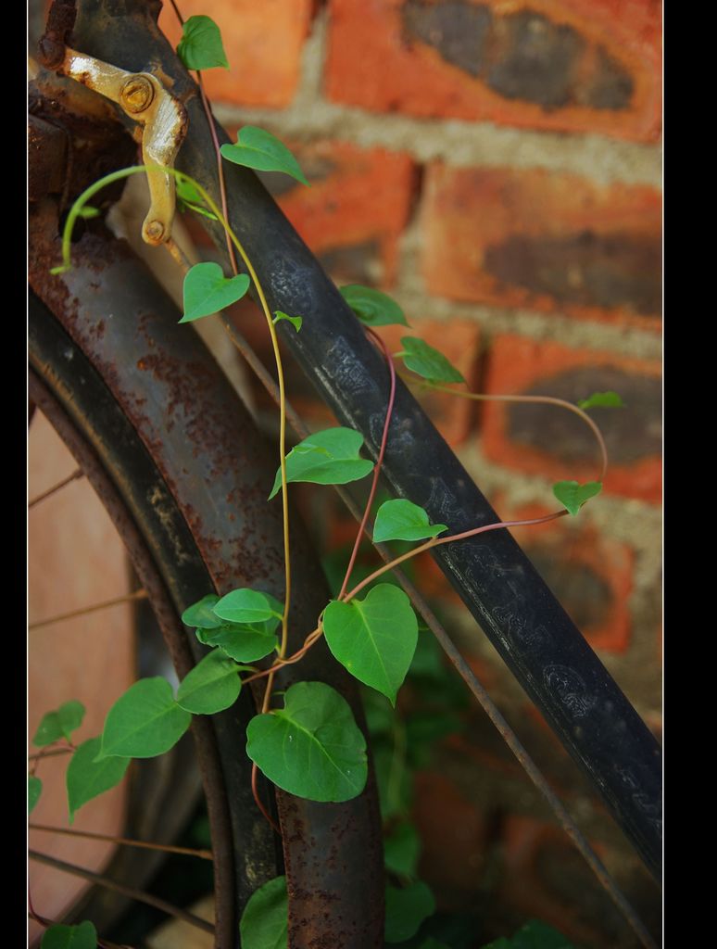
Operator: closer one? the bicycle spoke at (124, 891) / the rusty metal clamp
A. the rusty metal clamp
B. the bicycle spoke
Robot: A
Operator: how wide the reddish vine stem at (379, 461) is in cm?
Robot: 0.2 cm
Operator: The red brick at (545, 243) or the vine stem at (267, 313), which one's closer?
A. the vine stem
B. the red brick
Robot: A
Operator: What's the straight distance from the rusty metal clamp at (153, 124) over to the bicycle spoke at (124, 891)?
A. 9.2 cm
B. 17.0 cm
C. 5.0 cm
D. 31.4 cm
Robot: D
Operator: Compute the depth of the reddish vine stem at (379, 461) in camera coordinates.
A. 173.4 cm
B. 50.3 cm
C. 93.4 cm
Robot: B
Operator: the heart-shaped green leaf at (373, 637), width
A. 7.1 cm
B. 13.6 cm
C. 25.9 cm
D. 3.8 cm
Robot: D
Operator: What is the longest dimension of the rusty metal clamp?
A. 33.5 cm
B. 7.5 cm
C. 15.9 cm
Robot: B
